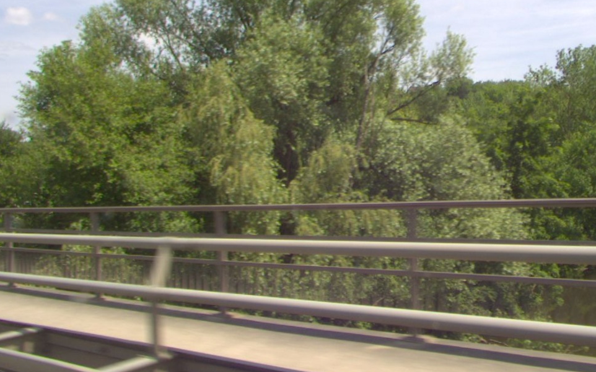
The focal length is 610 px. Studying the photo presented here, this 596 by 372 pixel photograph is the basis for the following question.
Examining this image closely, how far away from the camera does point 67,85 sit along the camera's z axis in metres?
17.6

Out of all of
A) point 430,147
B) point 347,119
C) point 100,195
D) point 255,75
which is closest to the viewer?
point 100,195

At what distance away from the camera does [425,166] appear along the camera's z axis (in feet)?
66.5

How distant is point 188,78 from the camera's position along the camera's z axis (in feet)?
84.2

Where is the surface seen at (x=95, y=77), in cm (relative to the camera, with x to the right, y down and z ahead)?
(-551, -288, 1798)

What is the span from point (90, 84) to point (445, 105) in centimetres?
1269

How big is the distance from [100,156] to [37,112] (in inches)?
80.9

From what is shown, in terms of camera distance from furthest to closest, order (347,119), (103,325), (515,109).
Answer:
(515,109) > (347,119) > (103,325)

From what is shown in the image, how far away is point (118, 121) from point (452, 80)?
13.1 m

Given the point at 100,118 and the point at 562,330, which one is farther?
the point at 562,330

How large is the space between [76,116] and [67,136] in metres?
0.59

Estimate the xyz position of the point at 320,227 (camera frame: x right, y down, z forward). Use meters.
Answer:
(0.64, 1.08, 16.49)

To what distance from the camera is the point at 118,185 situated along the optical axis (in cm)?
1807

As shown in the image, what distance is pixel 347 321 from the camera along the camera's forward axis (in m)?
24.4

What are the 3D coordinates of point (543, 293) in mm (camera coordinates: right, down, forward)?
(13041, 5488, 30843)

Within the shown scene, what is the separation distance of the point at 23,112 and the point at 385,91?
1359 cm

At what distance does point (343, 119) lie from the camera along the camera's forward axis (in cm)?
2427

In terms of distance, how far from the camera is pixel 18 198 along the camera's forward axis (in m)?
19.3

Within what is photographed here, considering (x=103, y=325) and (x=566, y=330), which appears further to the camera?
(x=566, y=330)

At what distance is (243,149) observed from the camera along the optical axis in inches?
627

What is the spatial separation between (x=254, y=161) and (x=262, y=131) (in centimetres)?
128

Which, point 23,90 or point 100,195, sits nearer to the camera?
point 100,195

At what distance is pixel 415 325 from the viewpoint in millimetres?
22798
